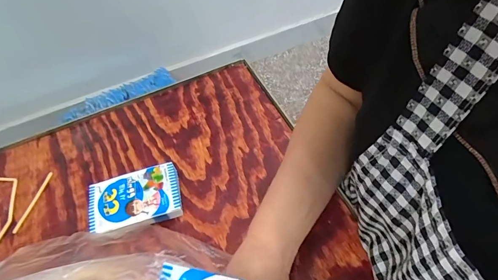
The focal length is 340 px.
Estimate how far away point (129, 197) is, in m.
0.405
